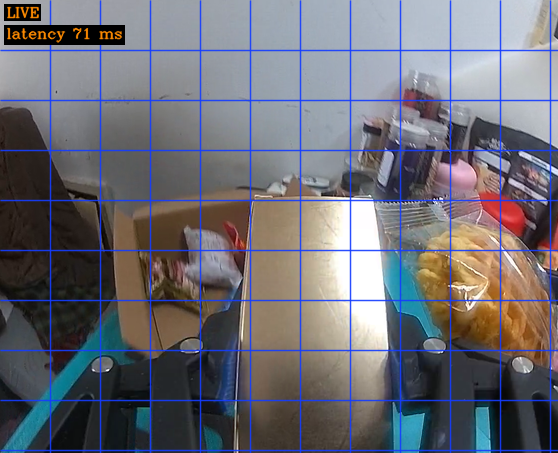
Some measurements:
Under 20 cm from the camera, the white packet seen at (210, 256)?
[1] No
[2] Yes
1
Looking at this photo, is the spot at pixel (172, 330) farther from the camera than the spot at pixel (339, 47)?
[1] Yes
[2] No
2
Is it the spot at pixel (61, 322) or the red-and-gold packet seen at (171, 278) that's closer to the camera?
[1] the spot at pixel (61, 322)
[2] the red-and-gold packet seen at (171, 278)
2
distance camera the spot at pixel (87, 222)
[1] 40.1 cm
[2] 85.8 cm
2
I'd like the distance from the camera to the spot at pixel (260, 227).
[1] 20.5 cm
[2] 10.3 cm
2
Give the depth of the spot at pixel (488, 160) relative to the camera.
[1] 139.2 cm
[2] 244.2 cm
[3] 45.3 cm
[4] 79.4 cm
3
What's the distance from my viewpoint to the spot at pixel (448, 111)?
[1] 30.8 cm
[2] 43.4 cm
2
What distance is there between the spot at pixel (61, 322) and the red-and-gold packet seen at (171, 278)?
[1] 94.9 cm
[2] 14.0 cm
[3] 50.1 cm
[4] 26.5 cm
3
